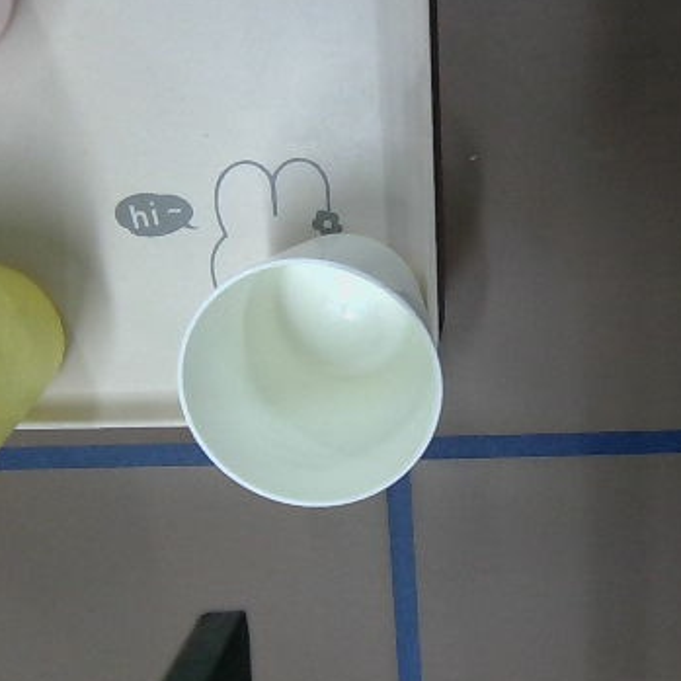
Is the cream tray located at [227, 28] to be moved right or left in the image to line up with the gripper, which stays still? Right.
From the gripper, is the white cup located at [313, 381] toward the right or left edge of the image? Left.
With respect to the picture, does the white cup located at [313, 381] head down or up to reach the cream tray located at [227, 28]? Up.
Would a 4.4 inches forward shift leave the gripper's fingertips beyond the white cup located at [313, 381]? True or false? False.
